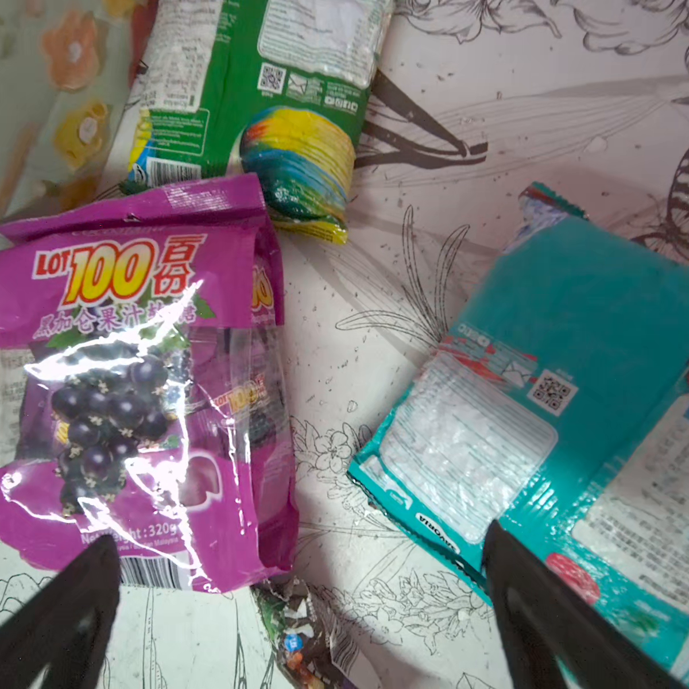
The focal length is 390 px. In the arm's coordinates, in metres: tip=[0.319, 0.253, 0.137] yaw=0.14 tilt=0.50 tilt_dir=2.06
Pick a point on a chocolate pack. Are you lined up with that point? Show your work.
Chocolate pack: at (305, 632)
Spot straight below the gripper: (337, 431)
Offset right in the picture ~ -0.013 m
Offset up in the picture ~ -0.084 m
Picture right, in the arm's axes = (cos(yaw), sin(yaw)) = (cos(0.14), sin(0.14)) = (0.990, 0.140)
Picture up, in the arm's axes = (-sin(yaw), cos(yaw)) = (-0.140, 0.990)
Move = offset right * picture right + offset up * picture up = -0.013 * (0.990, 0.140) + (-0.084) * (-0.140, 0.990) = (-0.001, -0.085) m
New position = tip + move = (0.319, 0.253) + (-0.001, -0.085) = (0.318, 0.168) m
Length of the move = sqrt((-0.001)**2 + (-0.085)**2) = 0.085 m
Lined up (within 0.02 m)? 0.085 >= 0.02, so no
